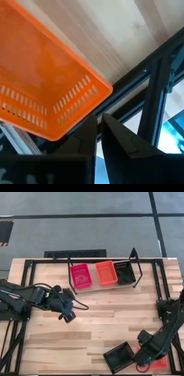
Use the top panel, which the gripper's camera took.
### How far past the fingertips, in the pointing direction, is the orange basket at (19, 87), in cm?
13.0

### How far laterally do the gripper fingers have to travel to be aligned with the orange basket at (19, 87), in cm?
left 10.2

